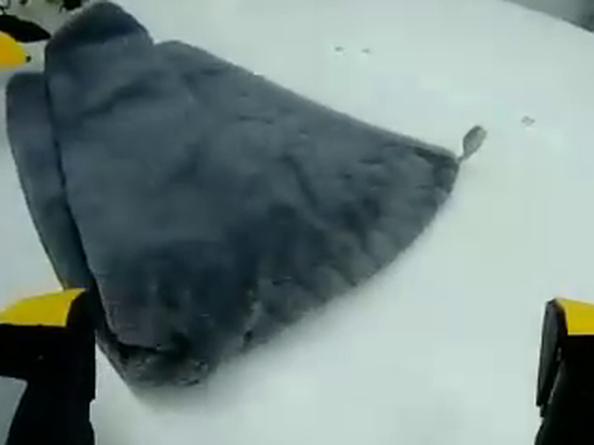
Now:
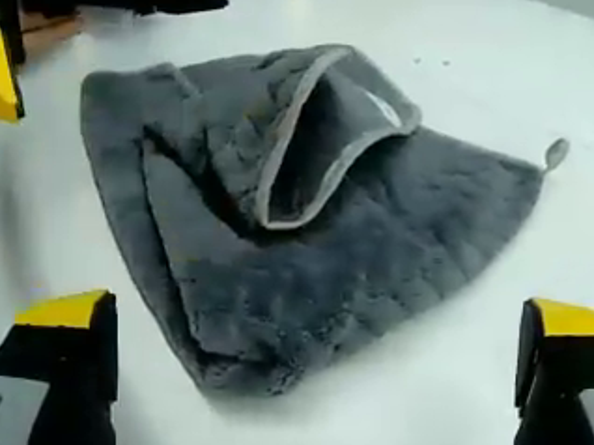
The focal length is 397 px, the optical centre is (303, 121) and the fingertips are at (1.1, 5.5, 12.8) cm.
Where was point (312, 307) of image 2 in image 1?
[223, 297]
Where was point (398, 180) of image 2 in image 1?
[311, 170]
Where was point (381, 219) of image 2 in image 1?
[292, 209]
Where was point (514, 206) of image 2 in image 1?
[429, 193]
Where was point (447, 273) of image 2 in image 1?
[357, 261]
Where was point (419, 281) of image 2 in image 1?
[327, 268]
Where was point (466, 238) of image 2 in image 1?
[377, 225]
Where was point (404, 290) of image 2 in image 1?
[312, 278]
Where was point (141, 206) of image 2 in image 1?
[61, 205]
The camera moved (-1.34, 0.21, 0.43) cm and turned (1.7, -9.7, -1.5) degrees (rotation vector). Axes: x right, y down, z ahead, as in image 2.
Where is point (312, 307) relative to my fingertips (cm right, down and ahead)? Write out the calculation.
Match in image 1: (223, 297)
Lens distortion: too large to triangulate
Estimated depth: about 13.5 cm
Right of the camera: about 0.3 cm
Down from the camera: about 6.9 cm
Offset = (right, down, depth) - fingertips = (0.3, 6.9, 13.5) - (1.1, 5.5, 12.8) = (-0.8, 1.4, 0.7) cm
If I closed now, would that point be between the fingertips? maybe
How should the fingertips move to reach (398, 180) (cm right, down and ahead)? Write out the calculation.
Match in image 1: (311, 170)
Lens distortion: too large to triangulate
Estimated depth: about 25.0 cm
Right of the camera: about 6.2 cm
Down from the camera: about 3.8 cm
Offset = (right, down, depth) - fingertips = (6.2, 3.8, 25.0) - (1.1, 5.5, 12.8) = (5.1, -1.7, 12.2) cm
If I closed now, would that point be between the fingertips? no
